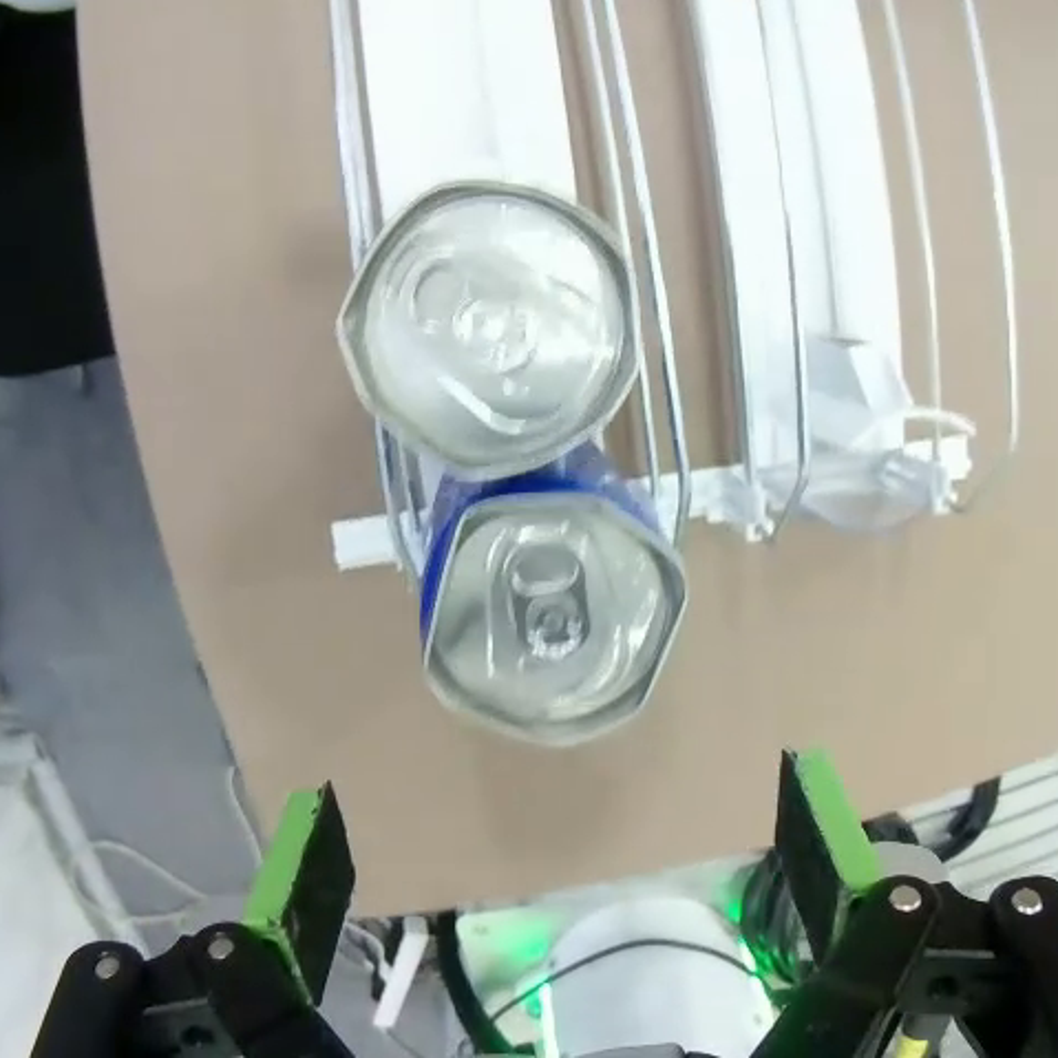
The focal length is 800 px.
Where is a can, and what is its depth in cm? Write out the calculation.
Position in the image: (553, 573)
Opposite edges: (420, 632), (680, 570)
Size in the image = √((680 − 420)² + (632 − 570)²) = 267 px
True size ≈ 5.1 cm
Distance from the camera = focal length × true size / size in the image = 800 × 5.1 / 267 = 15.3 cm
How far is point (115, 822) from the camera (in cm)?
134.4
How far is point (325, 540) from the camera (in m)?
0.285
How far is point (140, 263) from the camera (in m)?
0.248
